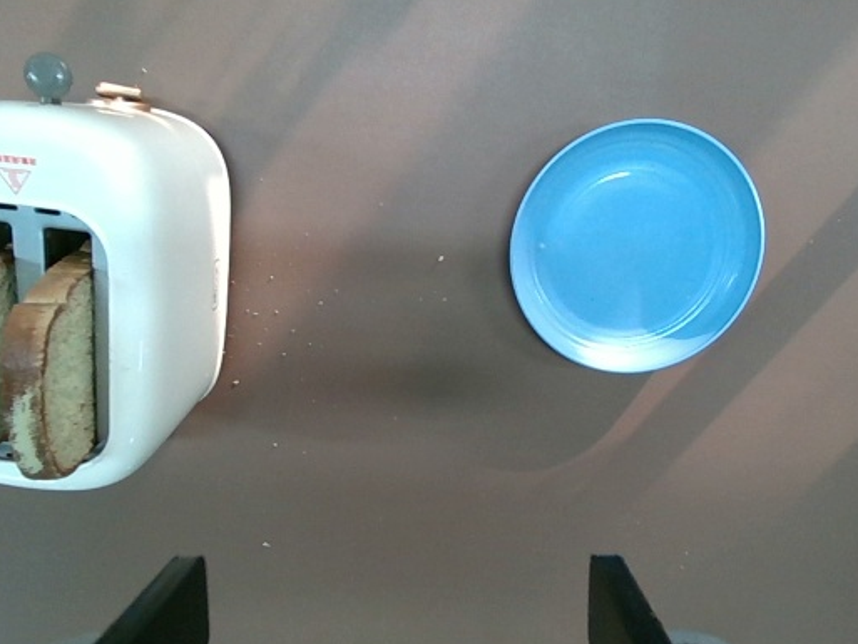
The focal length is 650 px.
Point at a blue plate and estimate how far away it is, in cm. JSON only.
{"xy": [639, 224], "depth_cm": 51.5}
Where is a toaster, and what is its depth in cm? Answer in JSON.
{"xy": [44, 178], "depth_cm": 33.2}
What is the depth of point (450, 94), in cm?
48.5
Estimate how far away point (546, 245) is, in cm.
51.5
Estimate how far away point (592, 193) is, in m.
0.505
